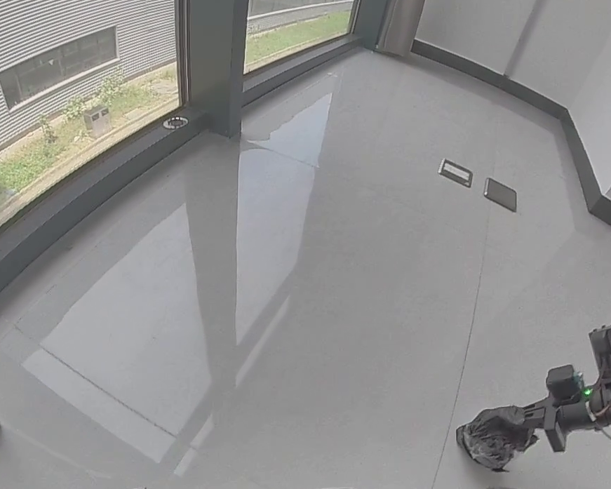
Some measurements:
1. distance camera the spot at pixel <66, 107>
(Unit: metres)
The spot at pixel <66, 107> sits about 0.715 metres away.
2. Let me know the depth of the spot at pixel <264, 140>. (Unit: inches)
Looks like 43.8 inches.
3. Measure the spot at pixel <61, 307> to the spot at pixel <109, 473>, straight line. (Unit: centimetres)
Looks like 33.0 centimetres.
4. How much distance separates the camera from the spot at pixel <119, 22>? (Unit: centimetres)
Around 74.9 centimetres.
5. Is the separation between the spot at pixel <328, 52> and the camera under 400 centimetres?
yes
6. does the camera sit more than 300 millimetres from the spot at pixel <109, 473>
yes
